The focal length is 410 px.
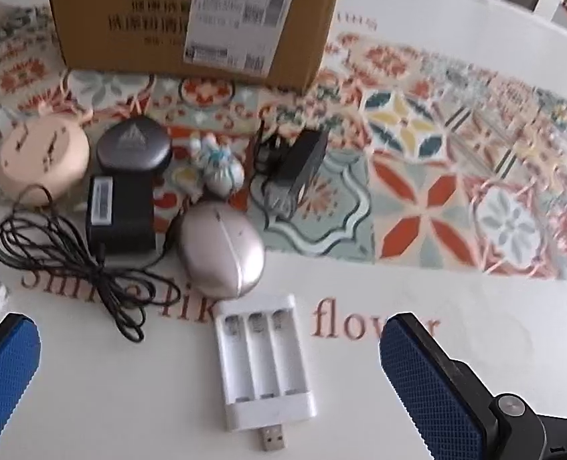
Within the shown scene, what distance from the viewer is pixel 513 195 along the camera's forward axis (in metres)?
0.349

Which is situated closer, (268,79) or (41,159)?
(41,159)

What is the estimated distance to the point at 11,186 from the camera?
0.758ft

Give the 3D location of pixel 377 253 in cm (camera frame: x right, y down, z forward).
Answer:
(6.7, 1.7, 28.9)

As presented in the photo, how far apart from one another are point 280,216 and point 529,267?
0.221m

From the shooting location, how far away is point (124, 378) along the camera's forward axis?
0.696 ft

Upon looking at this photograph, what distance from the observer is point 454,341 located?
0.863 ft

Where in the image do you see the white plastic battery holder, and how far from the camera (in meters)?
[264,371], 0.227 meters

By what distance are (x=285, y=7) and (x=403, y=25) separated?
271 millimetres

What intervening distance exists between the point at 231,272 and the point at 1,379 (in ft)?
0.527

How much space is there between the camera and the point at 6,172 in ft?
0.752

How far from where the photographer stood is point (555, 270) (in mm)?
313

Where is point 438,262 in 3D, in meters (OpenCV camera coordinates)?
(0.117, 0.025, 0.294)

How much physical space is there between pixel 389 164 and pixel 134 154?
203 mm

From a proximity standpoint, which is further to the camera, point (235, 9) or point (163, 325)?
point (235, 9)

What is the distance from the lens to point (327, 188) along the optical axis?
311mm

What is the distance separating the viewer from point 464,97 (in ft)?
1.374

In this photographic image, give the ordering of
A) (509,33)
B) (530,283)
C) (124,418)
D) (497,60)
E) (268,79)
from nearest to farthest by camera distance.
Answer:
(124,418) → (530,283) → (268,79) → (497,60) → (509,33)
